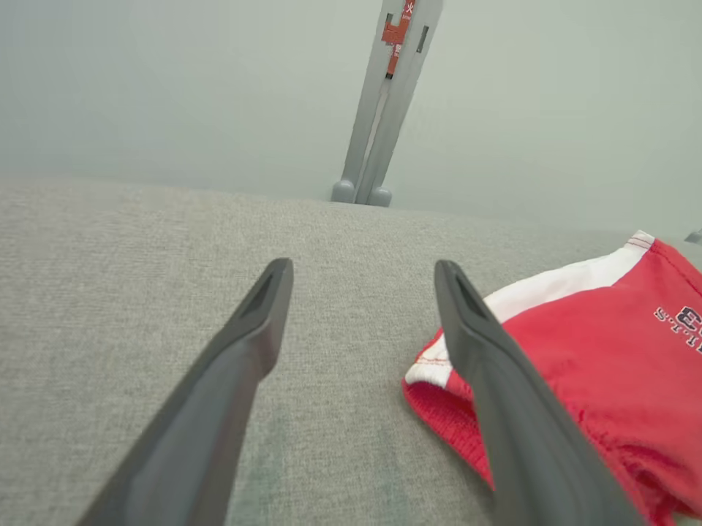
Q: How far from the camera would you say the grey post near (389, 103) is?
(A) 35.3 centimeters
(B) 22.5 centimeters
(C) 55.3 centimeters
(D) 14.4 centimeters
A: (C)
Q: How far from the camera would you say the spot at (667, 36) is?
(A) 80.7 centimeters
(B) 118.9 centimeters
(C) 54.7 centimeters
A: (C)
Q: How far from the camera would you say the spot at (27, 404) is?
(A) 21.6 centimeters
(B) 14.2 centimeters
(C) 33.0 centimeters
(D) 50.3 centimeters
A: (B)
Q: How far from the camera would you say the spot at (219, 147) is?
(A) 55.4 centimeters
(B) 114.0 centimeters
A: (A)
